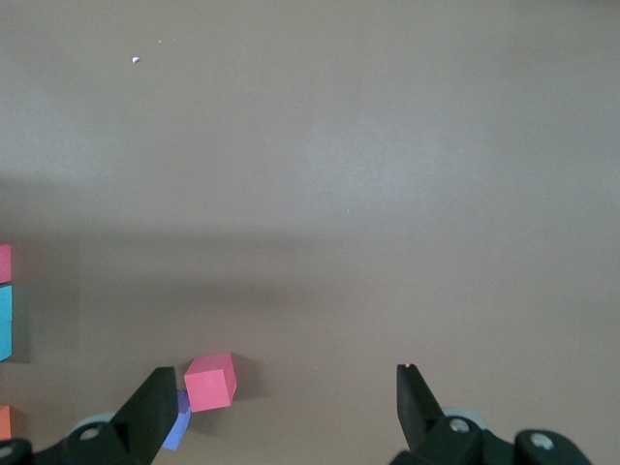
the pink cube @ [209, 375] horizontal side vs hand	Left.
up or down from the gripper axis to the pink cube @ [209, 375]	Down.
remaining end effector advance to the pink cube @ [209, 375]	36.5 cm.
